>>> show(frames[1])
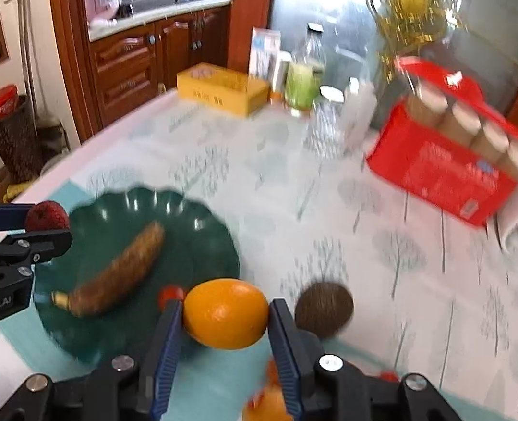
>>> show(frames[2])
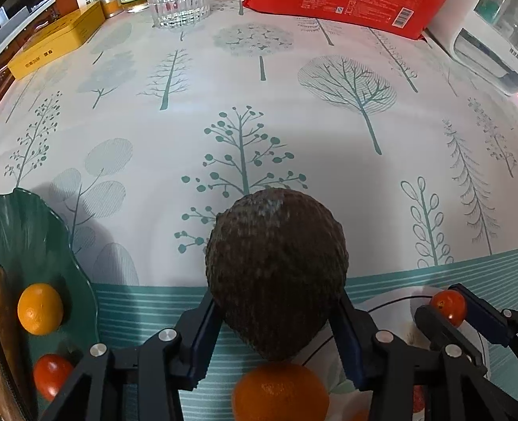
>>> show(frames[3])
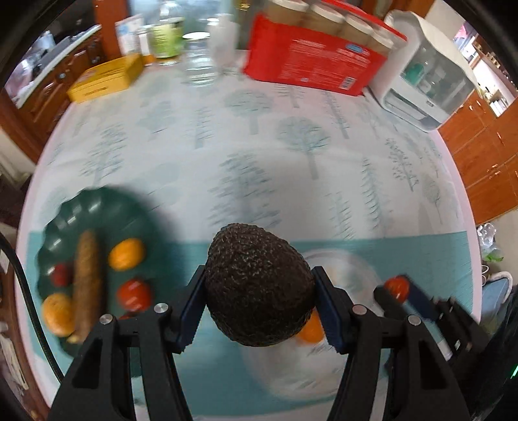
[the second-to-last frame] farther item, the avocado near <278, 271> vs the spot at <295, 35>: the spot at <295, 35>
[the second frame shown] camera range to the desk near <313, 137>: 6.6 in
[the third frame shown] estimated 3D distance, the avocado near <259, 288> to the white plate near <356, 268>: 8.0 in
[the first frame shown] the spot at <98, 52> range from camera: 41.4 in
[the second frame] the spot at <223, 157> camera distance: 6.2 in
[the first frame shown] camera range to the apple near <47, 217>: 6.0 in
